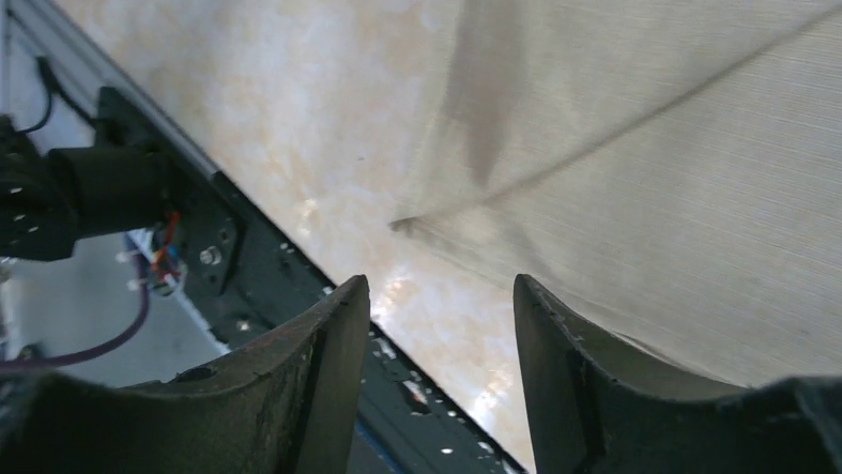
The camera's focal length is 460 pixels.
**Check whether the end effector's approach axis comes within 5 cm of the cloth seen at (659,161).**
No

**What is the remaining forward travel for the fingers to reach the cloth? (in centimeters)**
4.7 cm

